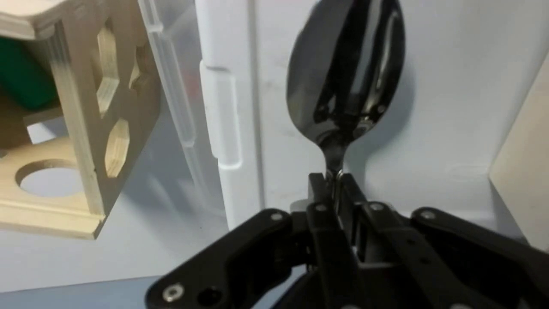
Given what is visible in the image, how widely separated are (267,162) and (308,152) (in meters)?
0.026

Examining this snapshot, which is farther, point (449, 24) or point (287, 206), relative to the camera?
point (287, 206)

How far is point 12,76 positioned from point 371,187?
0.276 m

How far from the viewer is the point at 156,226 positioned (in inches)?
16.29

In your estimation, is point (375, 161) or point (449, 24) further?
point (375, 161)

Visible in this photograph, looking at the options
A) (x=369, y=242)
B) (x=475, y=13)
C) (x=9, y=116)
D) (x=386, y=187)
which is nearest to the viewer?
(x=369, y=242)

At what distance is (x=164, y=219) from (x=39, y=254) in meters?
0.208

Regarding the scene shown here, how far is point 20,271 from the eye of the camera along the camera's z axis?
1.556ft

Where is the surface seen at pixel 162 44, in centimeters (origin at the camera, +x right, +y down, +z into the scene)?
(-5.4, -5.3, 15.0)

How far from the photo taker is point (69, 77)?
0.459 feet

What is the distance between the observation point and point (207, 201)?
0.706 feet

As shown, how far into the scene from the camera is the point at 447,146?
18.8 cm

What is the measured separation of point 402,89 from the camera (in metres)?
0.169

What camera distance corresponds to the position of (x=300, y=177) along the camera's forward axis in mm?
200

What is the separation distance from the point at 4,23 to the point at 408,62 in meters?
0.169

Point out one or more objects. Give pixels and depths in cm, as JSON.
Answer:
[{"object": "spoon", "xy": [343, 77], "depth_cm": 14.4}]

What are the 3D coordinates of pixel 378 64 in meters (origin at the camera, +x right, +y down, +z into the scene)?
(0.045, -0.041, 0.139)

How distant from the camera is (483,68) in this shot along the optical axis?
0.527ft
